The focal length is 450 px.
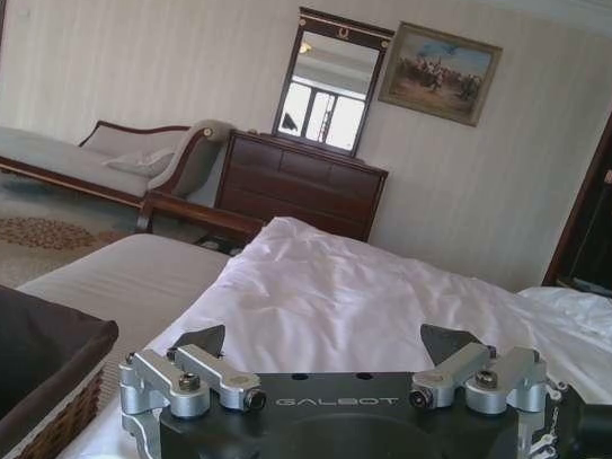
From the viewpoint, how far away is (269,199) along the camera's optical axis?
3.124 meters

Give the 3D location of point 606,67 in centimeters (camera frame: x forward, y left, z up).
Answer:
(325.8, -219.3, 118.4)

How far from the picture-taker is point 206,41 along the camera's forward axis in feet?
11.039

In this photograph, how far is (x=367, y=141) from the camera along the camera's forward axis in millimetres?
3441

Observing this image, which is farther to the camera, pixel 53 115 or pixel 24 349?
pixel 53 115

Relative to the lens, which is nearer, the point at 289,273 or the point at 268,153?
the point at 289,273

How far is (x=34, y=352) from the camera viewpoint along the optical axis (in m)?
0.540

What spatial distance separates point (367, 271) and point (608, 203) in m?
2.833

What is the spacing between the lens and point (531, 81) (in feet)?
10.831

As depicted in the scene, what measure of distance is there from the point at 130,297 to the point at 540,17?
3.450 m

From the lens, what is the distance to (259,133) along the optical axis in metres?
3.226

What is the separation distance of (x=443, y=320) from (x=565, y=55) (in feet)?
10.146

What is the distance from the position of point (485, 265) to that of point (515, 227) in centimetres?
37.8

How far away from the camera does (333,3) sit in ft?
10.743

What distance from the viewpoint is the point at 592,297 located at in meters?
1.545

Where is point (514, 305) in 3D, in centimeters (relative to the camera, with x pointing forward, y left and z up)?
(148.4, -69.4, -25.2)

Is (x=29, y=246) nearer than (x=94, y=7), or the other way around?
(x=29, y=246)
